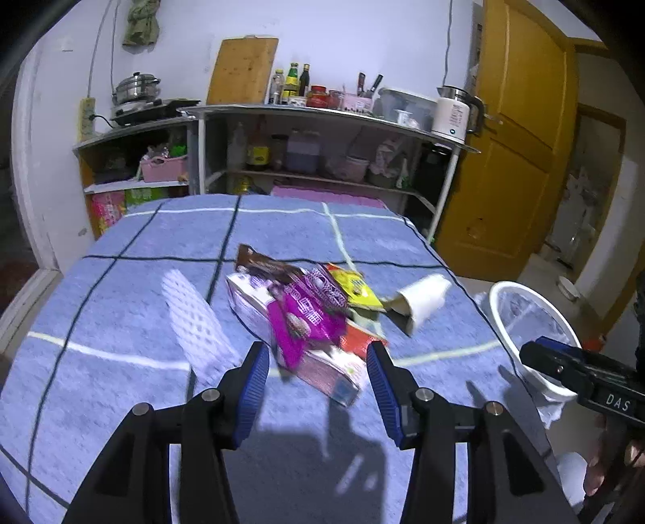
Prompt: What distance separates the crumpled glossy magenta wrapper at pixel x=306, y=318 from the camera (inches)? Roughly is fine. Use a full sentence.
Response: Along the camera's viewing axis, the crumpled glossy magenta wrapper at pixel x=306, y=318 is 6 inches out.

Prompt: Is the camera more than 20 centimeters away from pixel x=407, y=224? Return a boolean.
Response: True

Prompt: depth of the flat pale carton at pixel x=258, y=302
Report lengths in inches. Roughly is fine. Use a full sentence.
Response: The flat pale carton at pixel x=258, y=302 has a depth from the camera of 8 inches.

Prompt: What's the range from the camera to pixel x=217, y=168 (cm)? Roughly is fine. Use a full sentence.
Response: Seen from the camera, pixel x=217, y=168 lies at a depth of 101 centimeters.

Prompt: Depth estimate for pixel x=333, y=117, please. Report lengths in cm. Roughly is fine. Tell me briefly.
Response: Measured from the camera, pixel x=333, y=117 is 80 centimeters away.

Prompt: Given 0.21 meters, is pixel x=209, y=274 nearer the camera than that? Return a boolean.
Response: False

